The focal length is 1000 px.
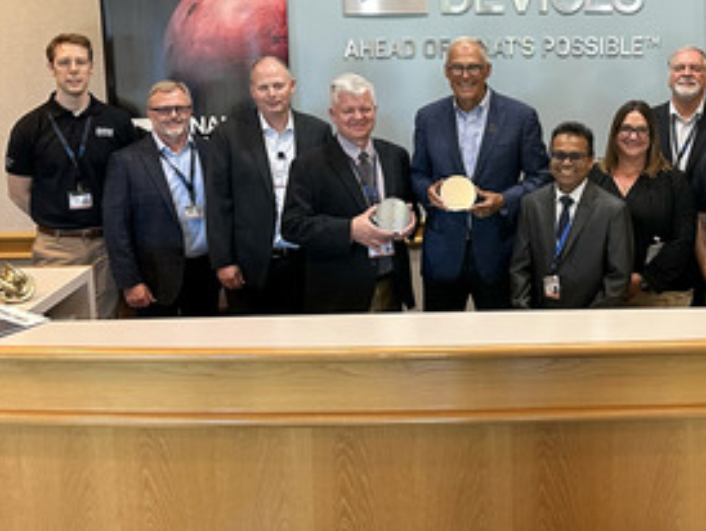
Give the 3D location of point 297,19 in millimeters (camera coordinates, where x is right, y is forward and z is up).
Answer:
(-277, 5098, 1252)

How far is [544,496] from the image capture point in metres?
2.74

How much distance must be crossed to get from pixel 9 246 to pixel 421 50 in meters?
2.35

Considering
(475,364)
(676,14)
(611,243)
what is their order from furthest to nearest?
(676,14) → (611,243) → (475,364)

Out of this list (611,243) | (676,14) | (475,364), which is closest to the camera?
(475,364)

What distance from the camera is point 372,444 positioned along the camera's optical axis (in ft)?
9.06

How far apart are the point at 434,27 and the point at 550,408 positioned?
286cm

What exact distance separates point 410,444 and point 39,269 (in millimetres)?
1662

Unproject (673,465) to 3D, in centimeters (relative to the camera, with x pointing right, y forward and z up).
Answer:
(87, 268, -54)

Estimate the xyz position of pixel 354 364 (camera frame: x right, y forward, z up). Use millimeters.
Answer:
(10, 2696, -256)

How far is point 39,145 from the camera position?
452 cm

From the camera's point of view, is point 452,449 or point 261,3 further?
point 261,3

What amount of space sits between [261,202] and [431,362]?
166cm

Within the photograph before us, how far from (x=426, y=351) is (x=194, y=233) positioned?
1.87 m

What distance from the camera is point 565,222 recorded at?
3614mm

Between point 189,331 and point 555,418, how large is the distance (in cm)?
106

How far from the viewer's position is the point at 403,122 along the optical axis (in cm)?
514

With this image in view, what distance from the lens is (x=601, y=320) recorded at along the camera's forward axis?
2808 millimetres

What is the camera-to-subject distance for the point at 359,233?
3747 mm

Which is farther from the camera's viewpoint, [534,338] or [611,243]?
[611,243]

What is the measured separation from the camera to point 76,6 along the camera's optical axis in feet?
17.1

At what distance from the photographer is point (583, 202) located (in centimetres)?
355

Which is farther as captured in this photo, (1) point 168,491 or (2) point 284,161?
(2) point 284,161
